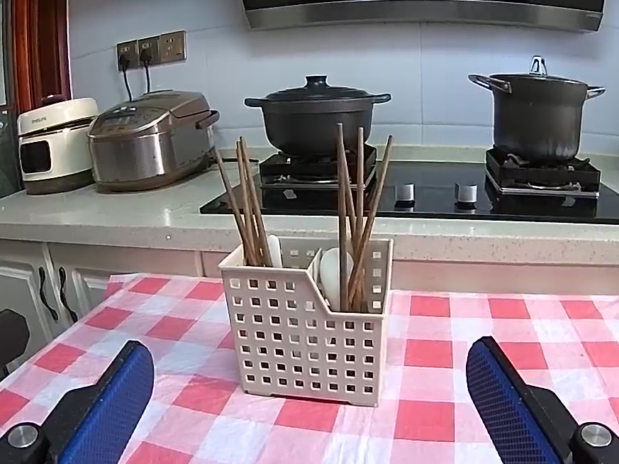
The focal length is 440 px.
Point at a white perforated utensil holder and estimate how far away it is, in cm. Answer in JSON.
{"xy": [302, 349], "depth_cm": 39.3}
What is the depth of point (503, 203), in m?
0.70
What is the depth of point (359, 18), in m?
0.98
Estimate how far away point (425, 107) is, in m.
1.10
